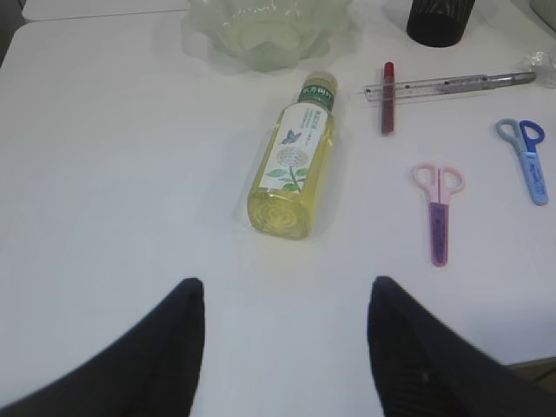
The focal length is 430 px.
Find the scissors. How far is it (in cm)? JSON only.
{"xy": [524, 145], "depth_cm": 47.9}
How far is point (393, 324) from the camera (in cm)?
9.6
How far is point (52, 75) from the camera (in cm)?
56.5
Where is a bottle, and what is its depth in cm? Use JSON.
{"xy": [282, 200], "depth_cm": 36.8}
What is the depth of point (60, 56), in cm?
59.2
